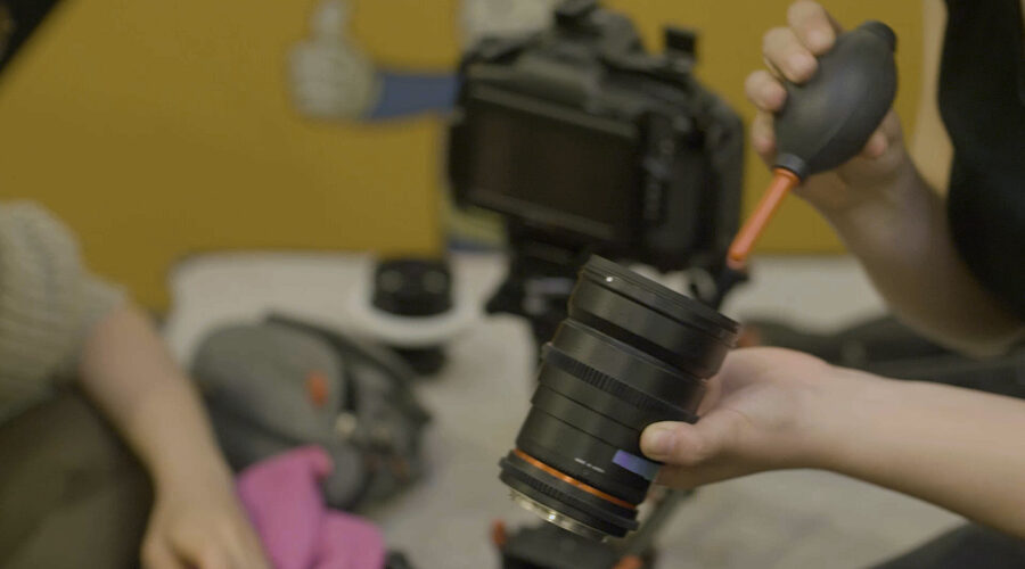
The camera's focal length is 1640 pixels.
Question: Tell me the width of the orange nozzle of blower @ <761, 217> in the real world.
Answer: 1.0 centimetres.

Question: Set the gripper width for the air blower bulb @ <827, 120>: how wide is it?
Answer: 5.2 centimetres.

Question: Compare the real-world size of the air blower bulb @ <827, 120> and the orange nozzle of blower @ <761, 217>. Which is larger?
Answer: The air blower bulb.

Question: Test: the camera lens @ <611, 397> width greater than 10 centimetres? Reply YES or NO.
Answer: NO.

